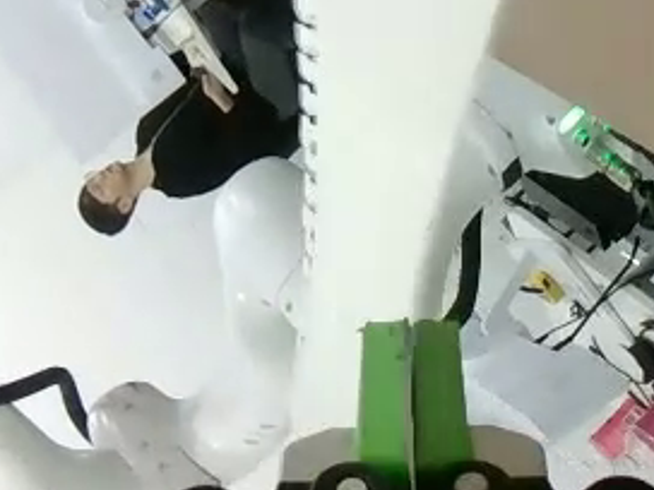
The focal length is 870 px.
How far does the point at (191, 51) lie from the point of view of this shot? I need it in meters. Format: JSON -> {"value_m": 2.50}
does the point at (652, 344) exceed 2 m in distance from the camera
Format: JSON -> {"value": false}
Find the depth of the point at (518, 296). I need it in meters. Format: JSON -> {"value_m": 1.30}
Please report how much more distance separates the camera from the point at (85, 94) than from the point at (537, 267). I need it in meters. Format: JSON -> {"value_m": 1.51}
